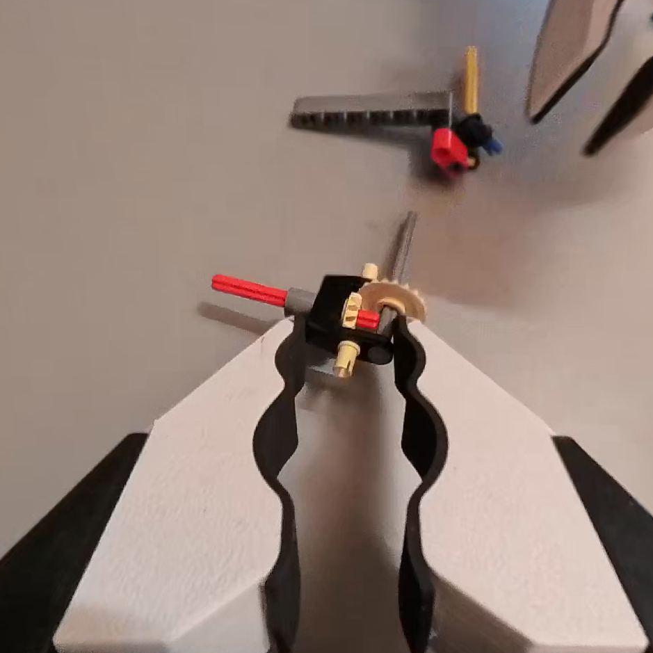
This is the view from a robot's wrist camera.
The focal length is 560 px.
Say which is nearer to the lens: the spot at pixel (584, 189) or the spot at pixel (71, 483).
The spot at pixel (71, 483), it seems.
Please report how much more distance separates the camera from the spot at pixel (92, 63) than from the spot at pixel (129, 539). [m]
0.136 m, approximately.
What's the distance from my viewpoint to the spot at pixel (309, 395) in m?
That's 0.163 m.
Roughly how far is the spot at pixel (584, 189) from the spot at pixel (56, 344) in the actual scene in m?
My estimate is 0.185 m.
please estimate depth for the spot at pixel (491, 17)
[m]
Looks like 0.240 m.
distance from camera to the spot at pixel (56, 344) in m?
About 0.164 m.
